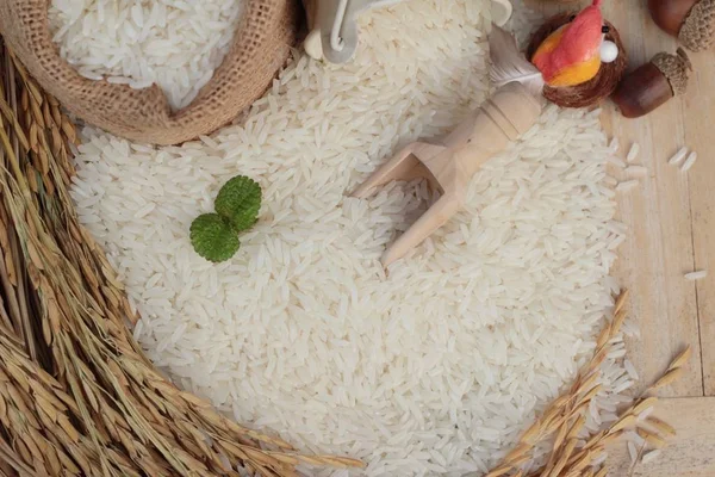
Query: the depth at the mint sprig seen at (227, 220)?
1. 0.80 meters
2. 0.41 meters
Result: 2. 0.41 meters
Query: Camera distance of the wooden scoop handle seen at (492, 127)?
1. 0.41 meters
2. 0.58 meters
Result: 1. 0.41 meters
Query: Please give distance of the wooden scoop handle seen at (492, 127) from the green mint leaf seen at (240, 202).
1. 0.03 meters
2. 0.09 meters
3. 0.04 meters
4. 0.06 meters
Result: 2. 0.09 meters
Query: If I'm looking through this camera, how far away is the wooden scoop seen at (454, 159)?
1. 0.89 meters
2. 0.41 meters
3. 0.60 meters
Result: 2. 0.41 meters
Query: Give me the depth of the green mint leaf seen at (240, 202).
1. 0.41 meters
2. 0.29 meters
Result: 1. 0.41 meters
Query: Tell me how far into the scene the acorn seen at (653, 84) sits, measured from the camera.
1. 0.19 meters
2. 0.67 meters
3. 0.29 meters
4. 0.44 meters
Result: 4. 0.44 meters
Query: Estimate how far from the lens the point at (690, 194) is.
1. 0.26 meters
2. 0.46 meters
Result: 2. 0.46 meters
